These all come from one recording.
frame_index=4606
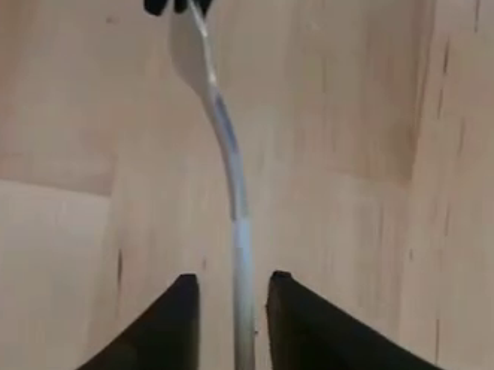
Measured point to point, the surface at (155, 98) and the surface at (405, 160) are 3 in apart.
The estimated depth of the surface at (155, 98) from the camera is 6 in.
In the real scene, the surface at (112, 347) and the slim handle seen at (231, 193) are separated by 3 in, point to point.
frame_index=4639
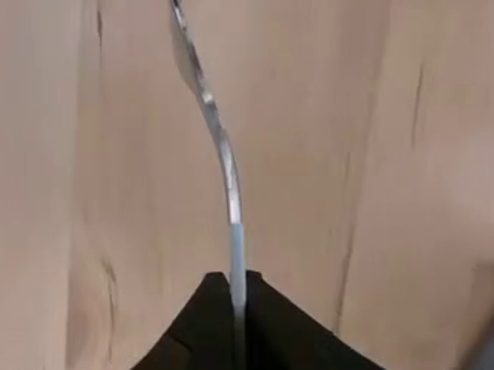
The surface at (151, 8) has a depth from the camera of 5 in.
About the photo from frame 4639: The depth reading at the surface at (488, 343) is 7 in.
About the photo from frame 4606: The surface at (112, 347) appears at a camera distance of 3 in.
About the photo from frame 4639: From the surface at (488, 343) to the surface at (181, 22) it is 6 in.
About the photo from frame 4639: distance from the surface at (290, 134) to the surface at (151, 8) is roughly 2 in
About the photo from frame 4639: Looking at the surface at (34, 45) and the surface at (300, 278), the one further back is the surface at (300, 278).
